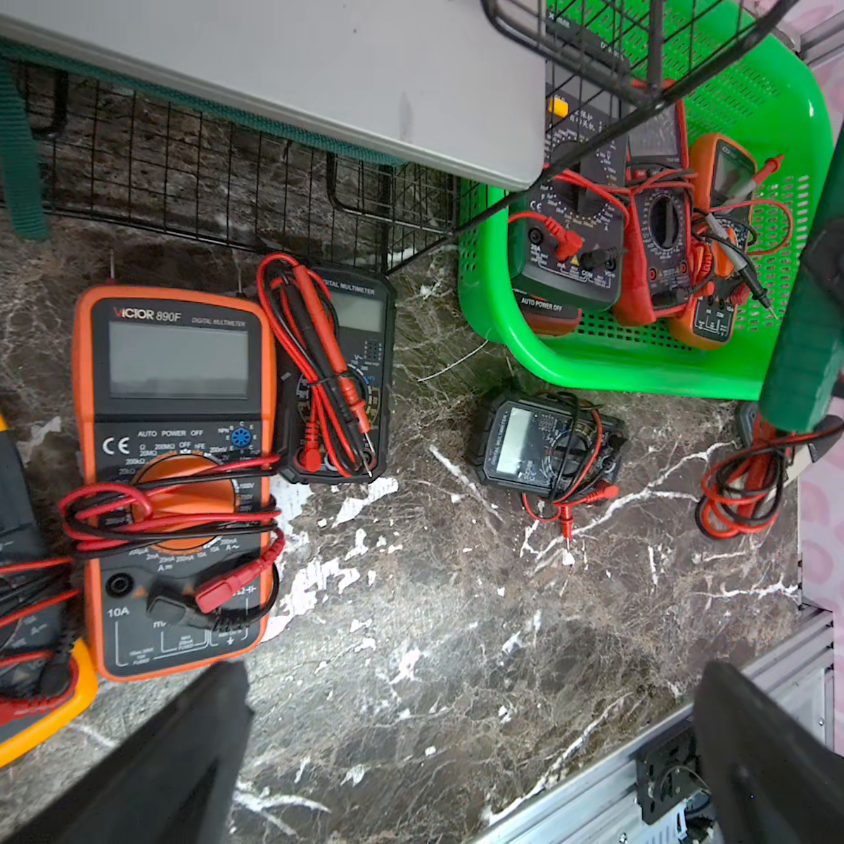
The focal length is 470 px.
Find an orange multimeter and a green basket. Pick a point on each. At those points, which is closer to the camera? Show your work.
Orange multimeter: pixel (170, 520), depth ~ 20.8 cm
Green basket: pixel (761, 103), depth ~ 40.5 cm
Compare the depths: 20.8 < 40.5
Closer: orange multimeter
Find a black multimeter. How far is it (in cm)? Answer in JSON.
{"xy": [362, 291], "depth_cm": 27.9}
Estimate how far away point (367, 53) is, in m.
0.140
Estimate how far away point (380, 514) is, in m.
0.318
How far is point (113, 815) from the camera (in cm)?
6.0
